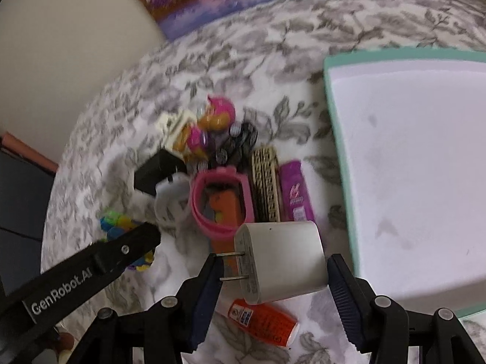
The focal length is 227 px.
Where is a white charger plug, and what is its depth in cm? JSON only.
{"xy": [283, 260], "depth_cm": 10.8}
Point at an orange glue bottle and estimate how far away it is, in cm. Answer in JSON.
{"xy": [263, 321], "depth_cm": 14.6}
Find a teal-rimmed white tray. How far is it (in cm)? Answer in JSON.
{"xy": [339, 138], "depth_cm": 15.7}
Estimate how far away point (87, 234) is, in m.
0.292
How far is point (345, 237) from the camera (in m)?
0.163
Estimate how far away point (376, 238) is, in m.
0.152
